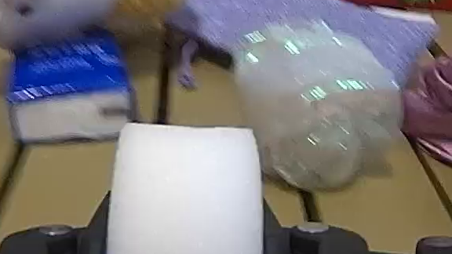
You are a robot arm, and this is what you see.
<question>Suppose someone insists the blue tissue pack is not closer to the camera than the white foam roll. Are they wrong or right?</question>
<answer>right</answer>
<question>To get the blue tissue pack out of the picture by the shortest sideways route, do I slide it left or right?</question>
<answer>left</answer>
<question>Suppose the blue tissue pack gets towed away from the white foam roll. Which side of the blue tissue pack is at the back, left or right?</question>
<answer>right</answer>
